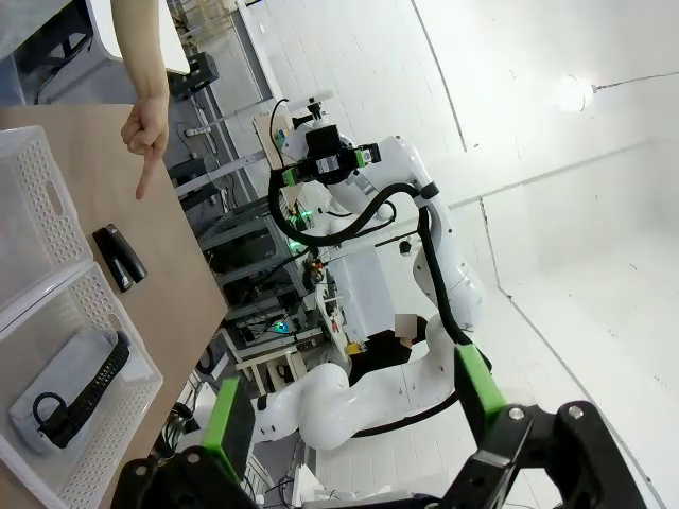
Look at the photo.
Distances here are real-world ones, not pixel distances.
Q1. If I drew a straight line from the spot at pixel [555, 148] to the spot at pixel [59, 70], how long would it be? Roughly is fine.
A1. About 4.7 m.

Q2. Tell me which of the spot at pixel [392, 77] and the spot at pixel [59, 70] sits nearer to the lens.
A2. The spot at pixel [59, 70].

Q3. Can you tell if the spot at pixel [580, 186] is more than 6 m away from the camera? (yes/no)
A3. No.

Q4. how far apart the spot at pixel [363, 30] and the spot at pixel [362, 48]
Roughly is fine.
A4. About 0.2 m.

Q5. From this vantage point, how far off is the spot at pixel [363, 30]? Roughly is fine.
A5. About 3.5 m.

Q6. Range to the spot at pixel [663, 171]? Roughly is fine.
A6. About 3.9 m.

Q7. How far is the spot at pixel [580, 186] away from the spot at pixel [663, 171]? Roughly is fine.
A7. About 1.5 m.

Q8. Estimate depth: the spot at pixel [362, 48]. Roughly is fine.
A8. About 3.6 m.

